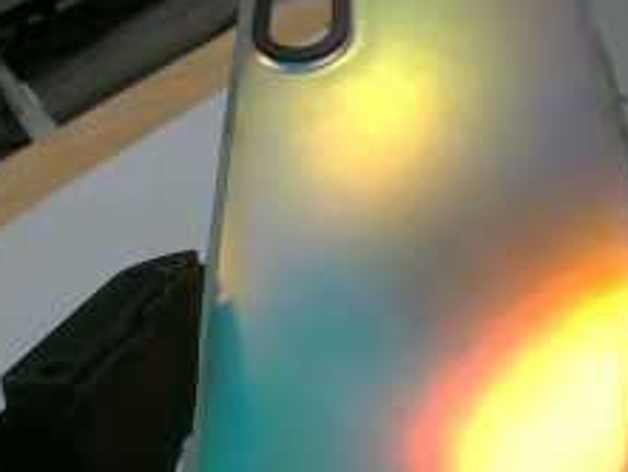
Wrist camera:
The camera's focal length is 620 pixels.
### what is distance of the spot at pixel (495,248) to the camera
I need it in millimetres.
About 88 mm from the camera.

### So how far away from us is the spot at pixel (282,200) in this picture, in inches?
The camera is 4 in from the spot at pixel (282,200).

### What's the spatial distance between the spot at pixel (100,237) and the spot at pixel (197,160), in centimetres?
Roughly 7 cm in a straight line.

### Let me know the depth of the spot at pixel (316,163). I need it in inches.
Maybe 4 in.

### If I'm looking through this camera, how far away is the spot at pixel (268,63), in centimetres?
Somewhere near 11 cm.

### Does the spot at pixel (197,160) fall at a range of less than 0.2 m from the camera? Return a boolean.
False

